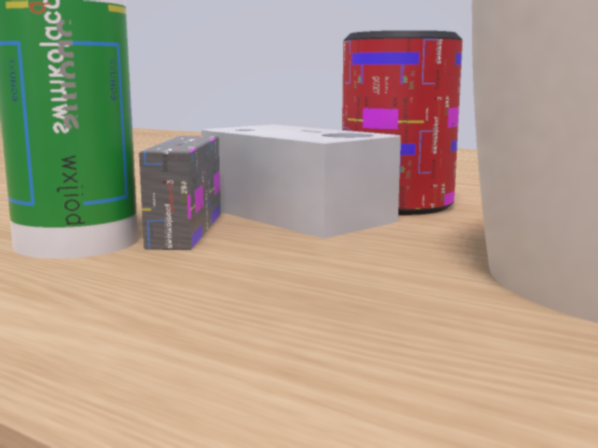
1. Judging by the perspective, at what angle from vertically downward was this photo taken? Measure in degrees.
77
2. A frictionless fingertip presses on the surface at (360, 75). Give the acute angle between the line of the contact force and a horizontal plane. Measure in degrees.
0
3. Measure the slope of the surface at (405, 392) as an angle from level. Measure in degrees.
0
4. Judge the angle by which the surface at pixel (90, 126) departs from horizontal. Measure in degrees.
90
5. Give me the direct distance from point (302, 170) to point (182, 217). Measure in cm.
7.2
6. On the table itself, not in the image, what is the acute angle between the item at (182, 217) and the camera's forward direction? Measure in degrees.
3
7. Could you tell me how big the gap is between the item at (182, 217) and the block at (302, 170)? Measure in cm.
0.6
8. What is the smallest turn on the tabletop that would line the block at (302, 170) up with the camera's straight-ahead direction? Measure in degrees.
42
